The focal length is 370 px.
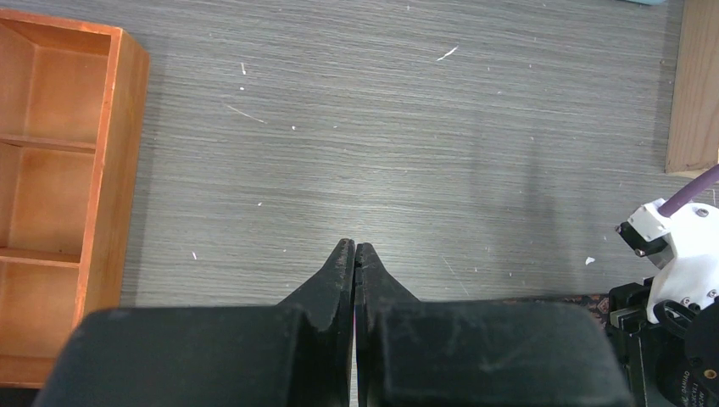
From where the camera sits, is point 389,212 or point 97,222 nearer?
point 97,222

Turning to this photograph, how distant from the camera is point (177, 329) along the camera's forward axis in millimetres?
33

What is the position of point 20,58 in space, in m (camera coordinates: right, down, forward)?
(-0.263, -0.114, 0.282)

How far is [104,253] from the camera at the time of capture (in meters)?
0.270

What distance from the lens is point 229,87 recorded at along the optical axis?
0.316 metres

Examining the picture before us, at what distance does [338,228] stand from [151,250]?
15.8cm

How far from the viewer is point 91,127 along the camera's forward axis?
29.8cm

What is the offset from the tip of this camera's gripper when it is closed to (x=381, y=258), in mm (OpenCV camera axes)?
(23, 29, 179)

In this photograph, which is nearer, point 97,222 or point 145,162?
point 97,222

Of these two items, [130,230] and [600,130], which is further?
[600,130]

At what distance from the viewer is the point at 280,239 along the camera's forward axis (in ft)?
1.043

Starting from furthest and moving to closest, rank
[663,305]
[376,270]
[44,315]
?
[44,315]
[663,305]
[376,270]

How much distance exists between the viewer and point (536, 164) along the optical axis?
1.143ft

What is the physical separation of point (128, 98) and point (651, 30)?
19.38 inches

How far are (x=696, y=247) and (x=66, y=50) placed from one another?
1.565ft

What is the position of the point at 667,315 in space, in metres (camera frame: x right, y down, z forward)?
(0.195, 0.069, 0.228)

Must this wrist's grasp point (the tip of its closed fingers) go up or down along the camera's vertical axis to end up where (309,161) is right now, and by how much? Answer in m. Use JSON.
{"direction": "up", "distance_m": 0.057}

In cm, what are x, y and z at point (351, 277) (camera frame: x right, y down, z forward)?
(-0.2, 2.0, 10.2)

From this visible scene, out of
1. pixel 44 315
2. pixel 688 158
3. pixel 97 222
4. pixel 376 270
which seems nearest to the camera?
pixel 376 270

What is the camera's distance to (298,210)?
32.0 cm

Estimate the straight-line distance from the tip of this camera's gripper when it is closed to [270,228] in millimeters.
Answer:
183

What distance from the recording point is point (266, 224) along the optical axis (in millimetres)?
317

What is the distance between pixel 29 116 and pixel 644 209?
463 millimetres

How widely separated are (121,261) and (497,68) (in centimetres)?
37.4

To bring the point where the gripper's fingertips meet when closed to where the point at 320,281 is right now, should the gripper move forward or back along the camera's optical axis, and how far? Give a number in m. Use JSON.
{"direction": "back", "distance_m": 0.050}

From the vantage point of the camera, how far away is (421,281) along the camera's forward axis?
0.332 m

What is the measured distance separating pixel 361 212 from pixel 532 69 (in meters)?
0.217
